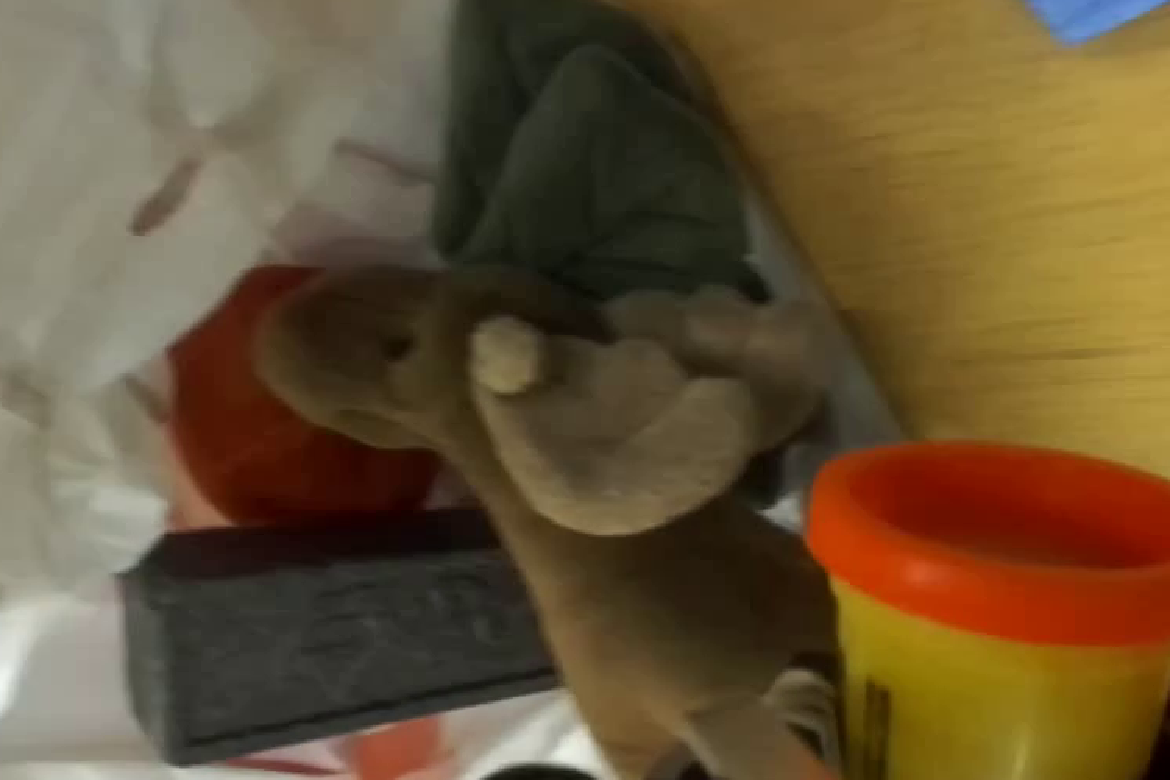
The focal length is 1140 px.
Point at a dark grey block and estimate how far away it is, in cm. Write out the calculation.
Position in the image: (345, 627)
Endpoints: (309, 527), (352, 730)
Span in pixels = sqrt((352 - 309)^2 + (730 - 527)^2) = 208 px
Actual span ≈ 5.3 cm
Depth = focal length * actual span / span in pixels = 1140 * 5.3 / 208 = 29.0 cm
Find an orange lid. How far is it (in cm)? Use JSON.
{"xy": [1080, 576], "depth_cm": 11.6}
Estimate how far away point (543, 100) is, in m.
0.249
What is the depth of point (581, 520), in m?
0.220
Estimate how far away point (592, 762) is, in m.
0.346
